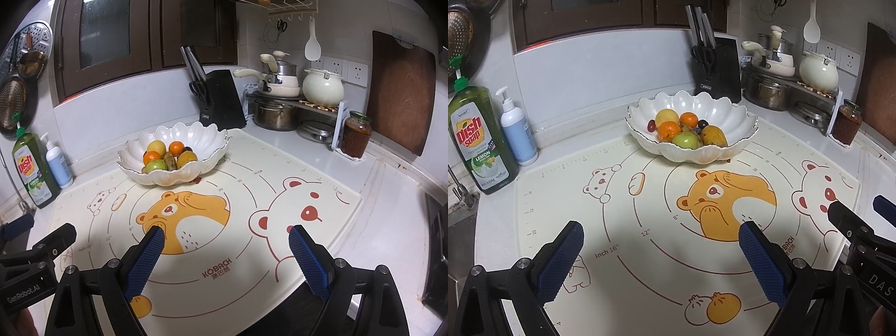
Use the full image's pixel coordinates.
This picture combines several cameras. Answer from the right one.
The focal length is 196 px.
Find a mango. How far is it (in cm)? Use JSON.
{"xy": [714, 135], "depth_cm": 37.7}
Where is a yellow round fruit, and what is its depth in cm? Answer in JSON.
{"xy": [667, 117], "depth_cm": 41.6}
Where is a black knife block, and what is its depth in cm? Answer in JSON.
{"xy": [717, 72], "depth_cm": 50.9}
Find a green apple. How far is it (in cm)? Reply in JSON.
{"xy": [685, 141], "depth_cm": 35.2}
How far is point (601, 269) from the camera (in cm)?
21.3
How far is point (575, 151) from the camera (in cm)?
41.7
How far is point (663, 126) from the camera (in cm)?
39.0
